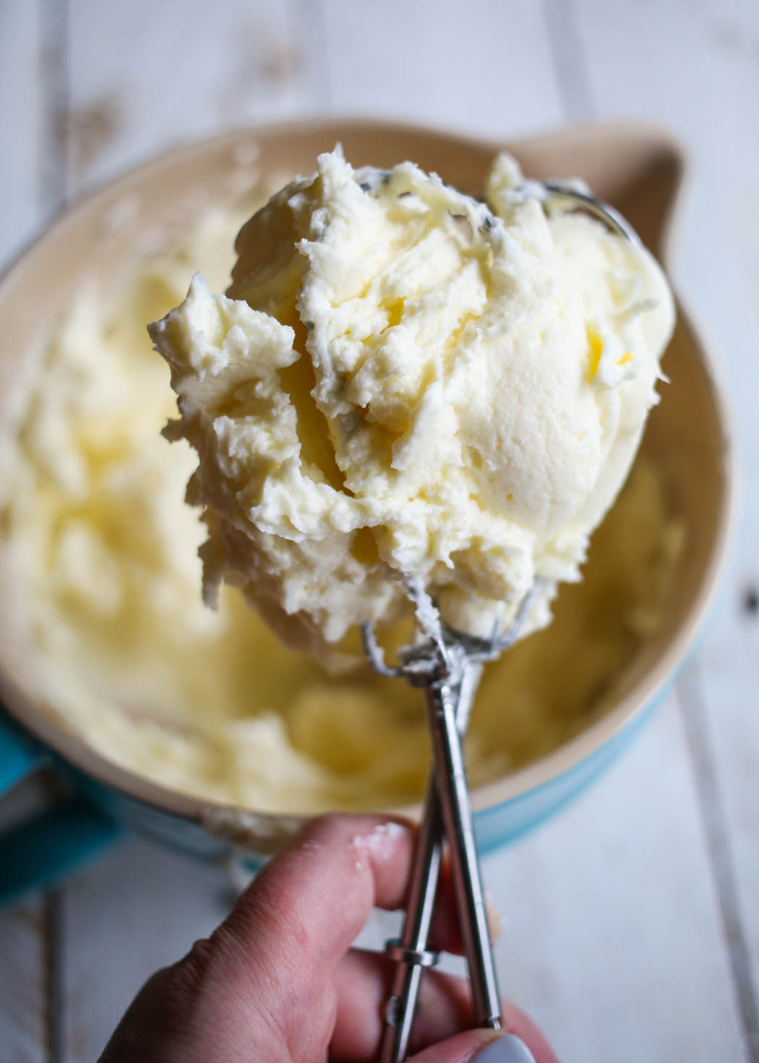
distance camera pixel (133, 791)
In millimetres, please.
~234 millimetres

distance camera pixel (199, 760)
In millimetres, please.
~273 millimetres

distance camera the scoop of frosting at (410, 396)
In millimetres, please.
~196 millimetres

